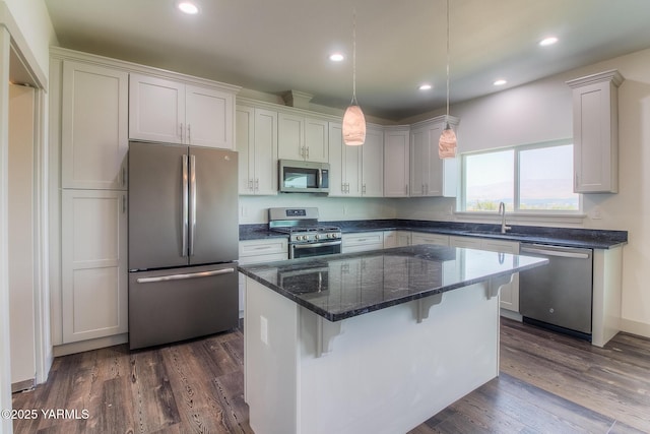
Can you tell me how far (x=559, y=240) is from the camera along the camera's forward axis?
329cm

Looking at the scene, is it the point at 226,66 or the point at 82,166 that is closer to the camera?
the point at 82,166

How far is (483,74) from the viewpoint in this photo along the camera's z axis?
140 inches

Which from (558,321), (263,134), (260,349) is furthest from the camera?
(263,134)

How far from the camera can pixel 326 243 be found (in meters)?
3.98

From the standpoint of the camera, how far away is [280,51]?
305 centimetres

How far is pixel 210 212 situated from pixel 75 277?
122 cm

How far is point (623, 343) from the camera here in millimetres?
2914

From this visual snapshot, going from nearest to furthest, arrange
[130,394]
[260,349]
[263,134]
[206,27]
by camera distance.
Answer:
[260,349]
[130,394]
[206,27]
[263,134]

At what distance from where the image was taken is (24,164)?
2.17m

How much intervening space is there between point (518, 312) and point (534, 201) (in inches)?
54.7

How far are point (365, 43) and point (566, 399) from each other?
319 centimetres

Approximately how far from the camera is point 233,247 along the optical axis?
316 centimetres

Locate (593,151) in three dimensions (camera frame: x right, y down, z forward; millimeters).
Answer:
(2688, -650, 3121)

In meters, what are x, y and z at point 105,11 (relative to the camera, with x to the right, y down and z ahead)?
(-1.70, -1.58, 2.40)

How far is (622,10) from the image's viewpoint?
94.1 inches

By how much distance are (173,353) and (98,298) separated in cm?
82

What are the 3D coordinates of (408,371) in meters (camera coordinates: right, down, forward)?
(0.49, 0.90, 1.81)

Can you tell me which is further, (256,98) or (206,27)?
(256,98)

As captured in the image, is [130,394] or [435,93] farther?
[435,93]

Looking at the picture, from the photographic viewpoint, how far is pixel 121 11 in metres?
2.40

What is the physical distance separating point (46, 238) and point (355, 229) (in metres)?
3.61

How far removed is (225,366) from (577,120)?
409 centimetres
